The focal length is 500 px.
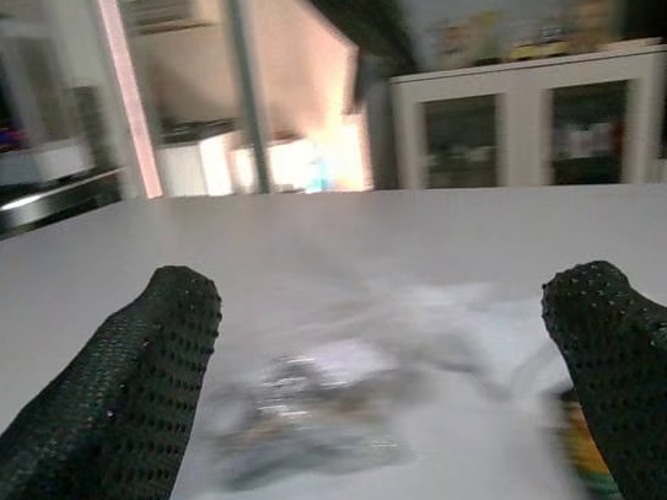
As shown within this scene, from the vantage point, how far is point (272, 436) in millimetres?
235

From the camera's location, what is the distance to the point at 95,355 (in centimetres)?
6.6

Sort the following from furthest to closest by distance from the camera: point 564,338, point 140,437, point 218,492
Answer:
point 218,492 > point 564,338 > point 140,437

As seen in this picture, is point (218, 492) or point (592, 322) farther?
point (218, 492)

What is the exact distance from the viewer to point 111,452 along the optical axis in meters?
0.059

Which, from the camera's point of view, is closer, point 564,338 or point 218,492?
point 564,338

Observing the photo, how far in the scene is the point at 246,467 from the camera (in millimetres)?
227

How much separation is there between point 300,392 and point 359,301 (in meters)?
0.139

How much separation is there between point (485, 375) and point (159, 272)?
234 millimetres

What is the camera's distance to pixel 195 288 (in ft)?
0.283

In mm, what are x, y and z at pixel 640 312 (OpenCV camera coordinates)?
(48, 10, 75)

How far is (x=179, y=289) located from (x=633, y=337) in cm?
7.2

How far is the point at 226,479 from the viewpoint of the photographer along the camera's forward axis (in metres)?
0.227

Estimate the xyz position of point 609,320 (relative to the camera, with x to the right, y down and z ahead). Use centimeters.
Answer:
(4.5, 1.1, 7.8)

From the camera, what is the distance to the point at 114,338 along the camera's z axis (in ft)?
0.228

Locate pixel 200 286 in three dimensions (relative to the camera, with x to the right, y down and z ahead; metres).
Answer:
(-0.024, 0.007, 0.089)

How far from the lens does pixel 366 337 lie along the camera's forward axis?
12.56 inches

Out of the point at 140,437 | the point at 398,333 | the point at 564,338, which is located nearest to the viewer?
the point at 140,437

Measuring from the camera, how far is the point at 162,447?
0.239 ft

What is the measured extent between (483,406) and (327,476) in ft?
0.298

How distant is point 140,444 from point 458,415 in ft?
0.717

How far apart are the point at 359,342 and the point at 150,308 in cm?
24.2

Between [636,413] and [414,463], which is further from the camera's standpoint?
[414,463]
